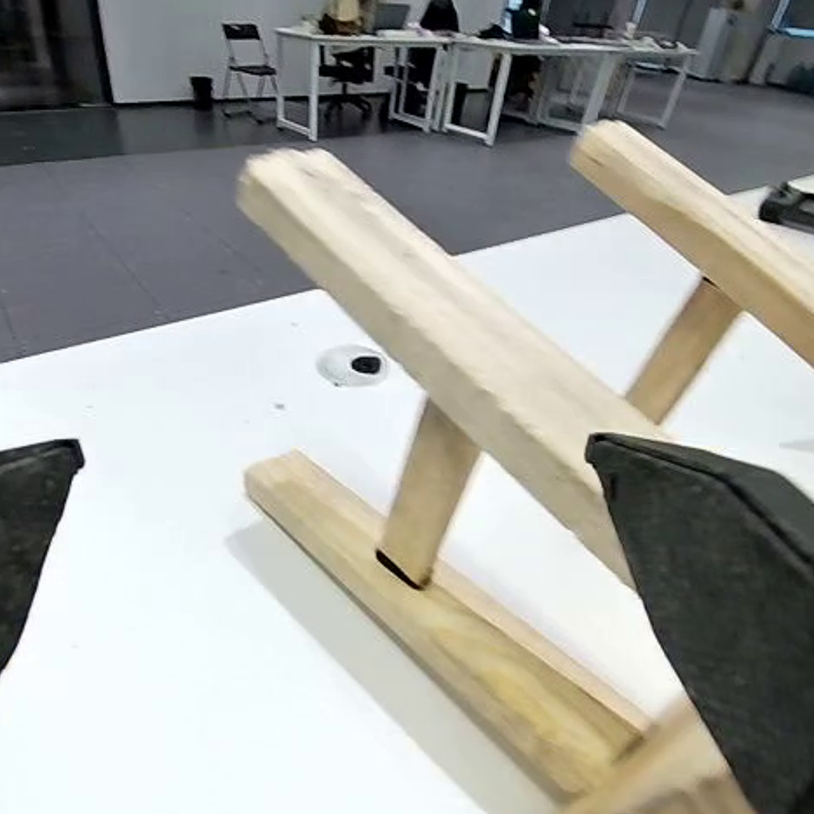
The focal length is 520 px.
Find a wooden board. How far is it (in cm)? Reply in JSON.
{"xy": [542, 715], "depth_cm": 20.9}
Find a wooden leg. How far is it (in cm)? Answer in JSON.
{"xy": [441, 461], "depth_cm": 20.3}
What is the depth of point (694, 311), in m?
0.238
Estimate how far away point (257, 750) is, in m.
0.212
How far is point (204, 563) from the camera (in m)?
0.282
